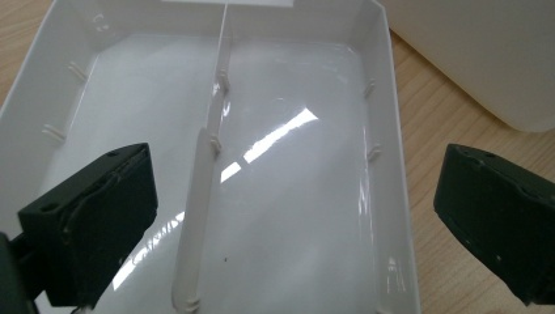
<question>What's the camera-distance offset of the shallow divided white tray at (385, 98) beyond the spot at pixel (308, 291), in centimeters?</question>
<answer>Depth difference is 2.1 centimetres.</answer>
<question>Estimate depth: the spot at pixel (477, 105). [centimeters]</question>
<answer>Depth: 16.1 centimetres.</answer>
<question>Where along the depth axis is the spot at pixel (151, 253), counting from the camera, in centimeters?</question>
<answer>Its depth is about 13.2 centimetres.</answer>
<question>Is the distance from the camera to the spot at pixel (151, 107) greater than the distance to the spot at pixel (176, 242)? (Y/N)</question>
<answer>Y</answer>
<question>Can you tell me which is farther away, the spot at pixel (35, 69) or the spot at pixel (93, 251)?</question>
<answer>The spot at pixel (35, 69).</answer>
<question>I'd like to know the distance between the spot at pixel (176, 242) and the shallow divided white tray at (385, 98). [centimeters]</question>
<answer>That's roughly 12.7 centimetres.</answer>
